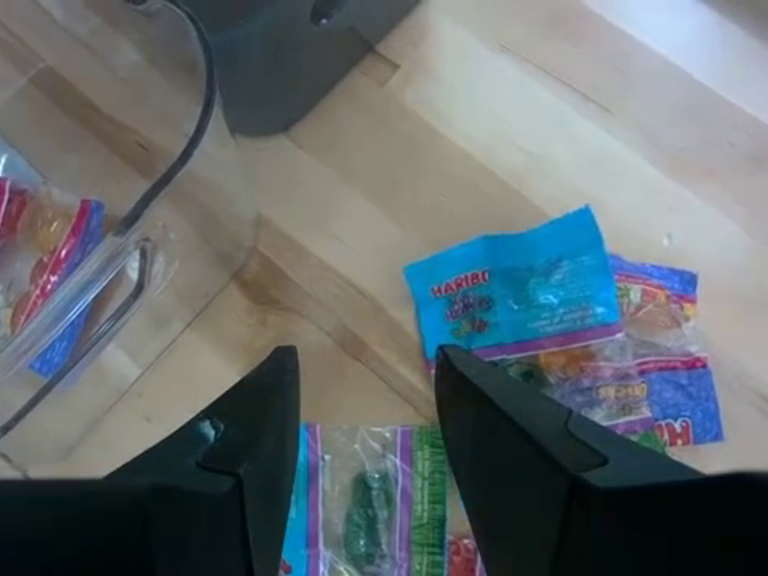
### For the blue-and-green packet seen at x=359, y=496, give the up-or-down offset from the gripper's boresight in the wrist image. Round it.
Nudge it 8cm down.

### find the forward offset of the blue-and-green packet seen at x=359, y=496 from the fingertips along the gripper's pointing direction
Round it.
About 6cm, forward only.

